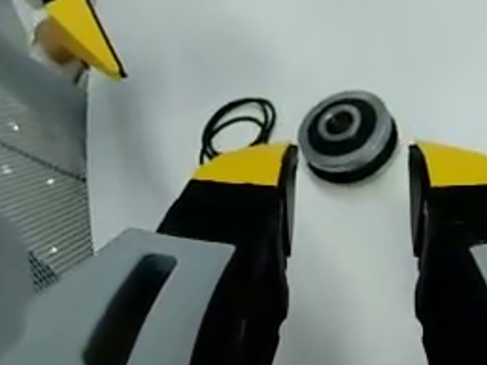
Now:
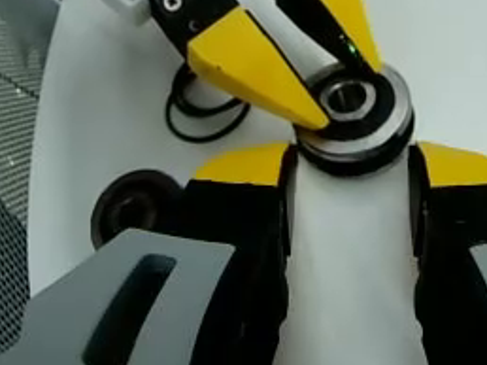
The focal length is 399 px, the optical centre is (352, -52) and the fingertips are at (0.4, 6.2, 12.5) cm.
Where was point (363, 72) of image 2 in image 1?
[350, 101]
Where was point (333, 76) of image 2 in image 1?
[326, 108]
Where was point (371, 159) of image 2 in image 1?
[367, 165]
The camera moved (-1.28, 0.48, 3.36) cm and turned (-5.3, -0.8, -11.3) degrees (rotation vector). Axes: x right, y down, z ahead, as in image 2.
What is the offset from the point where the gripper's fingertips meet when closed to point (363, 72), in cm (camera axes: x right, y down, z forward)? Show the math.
In image 1: (350, 101)
Lens distortion: small
With the camera's turn undone = (350, 101) rotated by (5.3, 0.8, 11.3) degrees = (330, 57)
Disparity in x = 330 - 363 = -33 px
Pixels from centre = 330 - 352 = -22 px
Depth = (focal length * move right - pixels from centre * move ahead) / disparity = (399 * (-1.28) - (-22) * 3.36) / (-33) = (-510.72 - (-73.92)) / (-33) = -436.8 / (-33) = 13.2 cm
Right of the camera ~ 0.4 cm
Down from the camera ~ 4.3 cm
From the fingertips = (right, down, depth) - fingertips = (0.4, 4.3, 13.2) - (0.4, 6.2, 12.5) = (0.0, -1.9, 0.7) cm
Between the fingers? no
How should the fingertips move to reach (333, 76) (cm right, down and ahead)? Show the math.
In image 1: (326, 108)
Lens distortion: small
With the camera's turn undone = (326, 108) rotated by (5.3, 0.8, 11.3) degrees = (306, 59)
Disparity in x = 306 - 333 = -27 px
Pixels from centre = 306 - 352 = -46 px
Depth = (focal length * move right - pixels from centre * move ahead) / disparity = (399 * (-1.28) - (-46) * 3.36) / (-27) = (-510.72 - (-154.56)) / (-27) = -356.16 / (-27) = 13.2 cm
Right of the camera ~ -0.7 cm
Down from the camera ~ 4.4 cm
From the fingertips = (right, down, depth) - fingertips = (-0.7, 4.4, 13.2) - (0.4, 6.2, 12.5) = (-1.1, -1.8, 0.7) cm
Between the fingers? maybe
